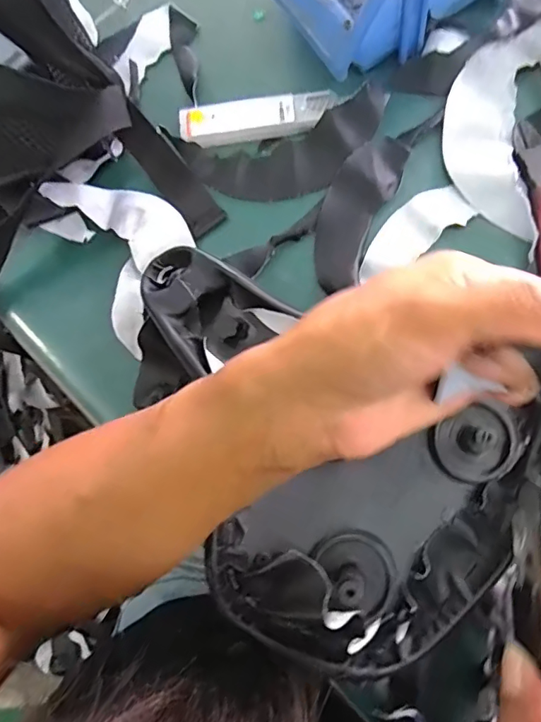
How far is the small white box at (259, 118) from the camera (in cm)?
34.3
